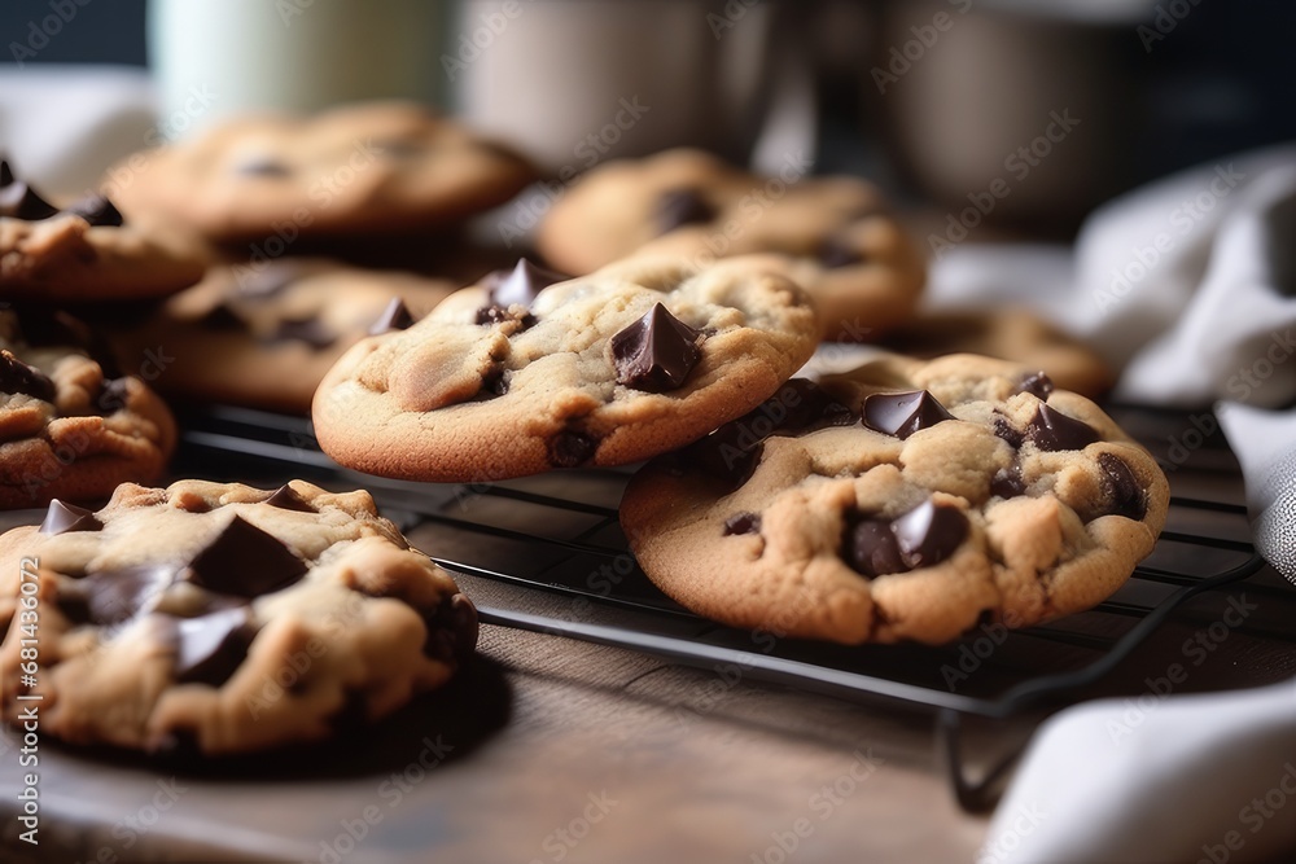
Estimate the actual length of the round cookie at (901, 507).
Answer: 8.5 centimeters
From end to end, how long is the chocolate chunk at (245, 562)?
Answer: 1.7 centimeters
